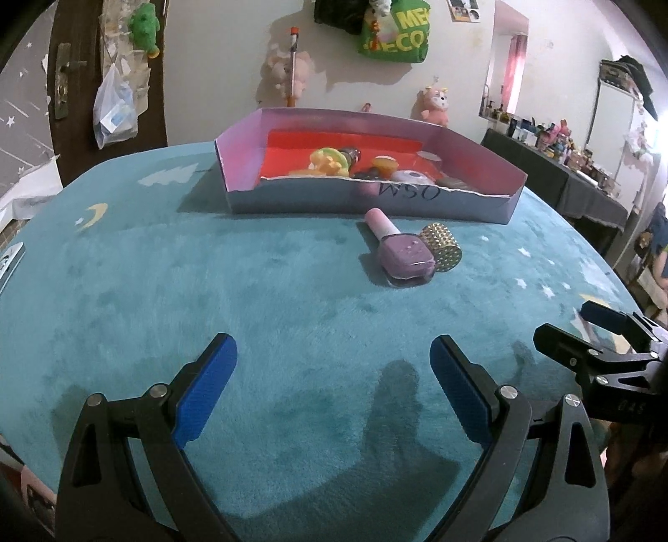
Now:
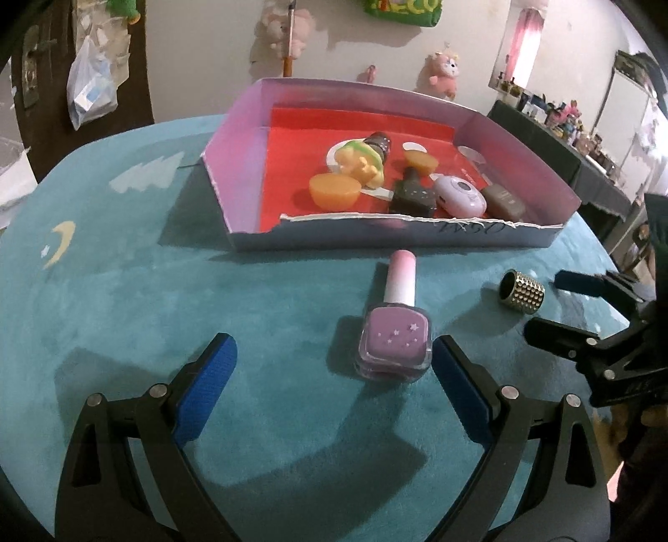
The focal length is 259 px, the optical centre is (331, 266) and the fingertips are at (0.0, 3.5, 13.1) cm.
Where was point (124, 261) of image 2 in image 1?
[148, 222]
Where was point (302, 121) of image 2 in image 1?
[293, 142]
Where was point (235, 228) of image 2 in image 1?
[231, 189]
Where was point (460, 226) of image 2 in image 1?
[395, 188]
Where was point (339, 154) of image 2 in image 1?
[313, 157]
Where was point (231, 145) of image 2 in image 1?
[235, 147]
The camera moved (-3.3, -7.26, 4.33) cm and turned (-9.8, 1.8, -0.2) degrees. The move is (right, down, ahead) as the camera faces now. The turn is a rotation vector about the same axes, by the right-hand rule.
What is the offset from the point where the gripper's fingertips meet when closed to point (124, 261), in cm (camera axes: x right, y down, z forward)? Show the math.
Match in image 1: (148, 222)
Lens distortion: too large to triangulate
Depth ≈ 14.1 cm
Right of the camera ≈ -14.8 cm
Down from the camera ≈ -0.3 cm
Offset = (right, down, depth) - fingertips = (-14.8, -0.3, 14.1) - (0.0, 3.5, 13.1) = (-14.8, -3.8, 1.0) cm
Between the fingers? no
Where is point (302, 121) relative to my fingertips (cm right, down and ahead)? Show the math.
Match in image 1: (293, 142)
Lens distortion: noticeable, but triangulation still works here
With the camera's turn undone = (293, 142) rotated by (9.8, -1.8, 0.2) degrees = (281, 81)
Shift in y = 81 - 121 = -40 px
Pixels from centre = 81 - 266 = -185 px
Depth = (focal length · move down - pixels from centre · move ahead) / shift = (259 · (-7.26) - (-185) · 4.33) / (-40) = (-1880.34 - (-801.05)) / (-40) = -1079.29 / (-40) = 27.0 cm
Right of the camera ≈ -3.4 cm
Down from the camera ≈ -17.2 cm
Offset = (right, down, depth) - fingertips = (-3.4, -17.2, 27.0) - (0.0, 3.5, 13.1) = (-3.4, -20.7, 13.9) cm
Between the fingers? no
